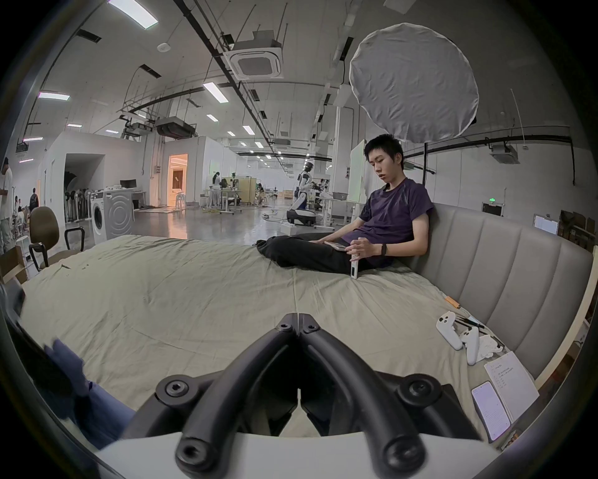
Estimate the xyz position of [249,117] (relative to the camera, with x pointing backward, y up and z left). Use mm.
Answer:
(-5961, 5022, 2049)

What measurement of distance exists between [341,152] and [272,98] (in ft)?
12.207

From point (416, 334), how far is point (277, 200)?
272.52 inches

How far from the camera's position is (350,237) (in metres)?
0.893

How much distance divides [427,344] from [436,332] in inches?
2.77

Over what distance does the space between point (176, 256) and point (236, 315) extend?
1.758ft

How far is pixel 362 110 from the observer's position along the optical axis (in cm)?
505.5

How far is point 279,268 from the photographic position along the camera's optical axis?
29.19 inches

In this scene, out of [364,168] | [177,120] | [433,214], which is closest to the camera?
[433,214]

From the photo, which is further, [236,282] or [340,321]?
[236,282]

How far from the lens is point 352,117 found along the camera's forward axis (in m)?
5.112

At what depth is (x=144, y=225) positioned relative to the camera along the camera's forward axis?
3.288 metres

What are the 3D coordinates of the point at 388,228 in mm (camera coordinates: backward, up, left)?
(-780, 55, -431)

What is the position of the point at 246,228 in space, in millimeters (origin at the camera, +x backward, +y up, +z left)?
(-3819, 261, 1173)

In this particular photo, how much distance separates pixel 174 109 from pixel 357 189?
7.457 m

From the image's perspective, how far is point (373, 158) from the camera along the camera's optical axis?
0.801m

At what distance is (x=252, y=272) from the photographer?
682mm

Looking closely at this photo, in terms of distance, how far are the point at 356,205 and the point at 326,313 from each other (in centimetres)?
414.5

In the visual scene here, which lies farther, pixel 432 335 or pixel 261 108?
pixel 261 108

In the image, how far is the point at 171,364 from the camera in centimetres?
22.7

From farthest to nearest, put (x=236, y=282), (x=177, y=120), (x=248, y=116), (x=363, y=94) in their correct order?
1. (x=248, y=116)
2. (x=177, y=120)
3. (x=363, y=94)
4. (x=236, y=282)

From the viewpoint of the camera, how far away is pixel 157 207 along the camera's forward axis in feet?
18.647

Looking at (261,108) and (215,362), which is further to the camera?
(261,108)
